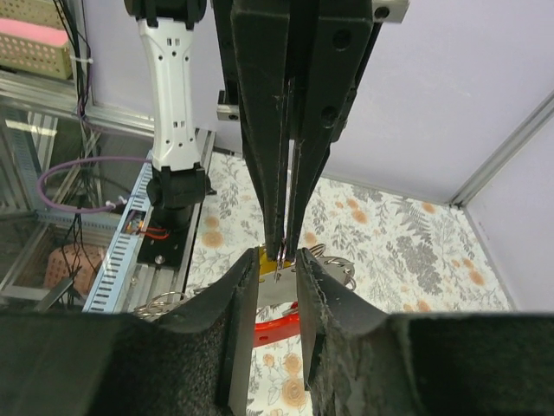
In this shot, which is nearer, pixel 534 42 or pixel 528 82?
pixel 534 42

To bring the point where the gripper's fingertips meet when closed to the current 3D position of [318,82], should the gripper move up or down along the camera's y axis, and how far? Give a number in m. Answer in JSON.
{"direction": "up", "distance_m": 0.073}

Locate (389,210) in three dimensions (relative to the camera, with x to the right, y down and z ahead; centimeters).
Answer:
(27.5, -0.4, 84.8)

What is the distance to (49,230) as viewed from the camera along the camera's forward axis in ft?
1.968

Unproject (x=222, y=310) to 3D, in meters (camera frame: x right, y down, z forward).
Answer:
(-0.014, 0.024, 0.081)

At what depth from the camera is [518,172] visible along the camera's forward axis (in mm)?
838

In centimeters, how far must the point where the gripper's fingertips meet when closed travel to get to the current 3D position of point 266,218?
2.9

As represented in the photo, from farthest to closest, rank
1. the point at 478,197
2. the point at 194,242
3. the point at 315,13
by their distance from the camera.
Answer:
the point at 478,197 → the point at 194,242 → the point at 315,13

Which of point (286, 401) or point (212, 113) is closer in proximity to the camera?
point (286, 401)

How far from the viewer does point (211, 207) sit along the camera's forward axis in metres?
0.678

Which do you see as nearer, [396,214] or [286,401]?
[286,401]

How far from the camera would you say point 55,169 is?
61.5 cm

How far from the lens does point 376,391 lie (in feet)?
0.127

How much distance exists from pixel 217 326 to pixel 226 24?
0.404ft

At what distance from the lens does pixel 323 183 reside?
840 mm

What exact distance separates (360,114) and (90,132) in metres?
0.618

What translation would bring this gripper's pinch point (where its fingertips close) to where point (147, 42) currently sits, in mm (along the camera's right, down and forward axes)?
(-165, -230, 271)

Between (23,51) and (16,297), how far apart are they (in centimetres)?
56.2

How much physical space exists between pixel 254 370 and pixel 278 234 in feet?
1.279

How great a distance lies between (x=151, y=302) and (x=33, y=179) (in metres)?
0.378

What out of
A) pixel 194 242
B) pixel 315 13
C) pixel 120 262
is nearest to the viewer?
pixel 315 13

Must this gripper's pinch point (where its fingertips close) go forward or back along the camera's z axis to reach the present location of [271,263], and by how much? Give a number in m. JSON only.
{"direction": "forward", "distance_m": 0.038}

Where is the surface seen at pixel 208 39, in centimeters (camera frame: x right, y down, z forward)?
(-14.6, -35.0, 68.3)

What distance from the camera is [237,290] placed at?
0.318 ft

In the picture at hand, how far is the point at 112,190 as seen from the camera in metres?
0.644

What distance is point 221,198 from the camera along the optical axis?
27.55 inches

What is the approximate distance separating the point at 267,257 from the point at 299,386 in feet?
1.294
